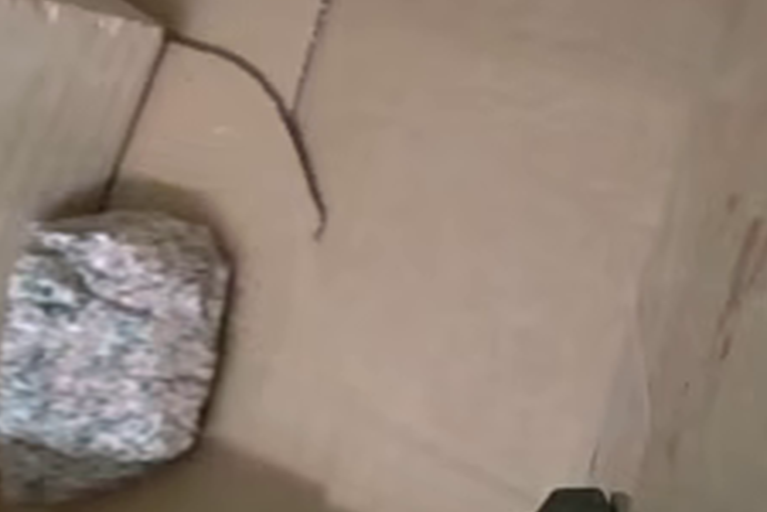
the rock span across (centimeters) ... 4
max dimension of the rock (centimeters) ... 6
the rock z-depth (centimeters) ... 26
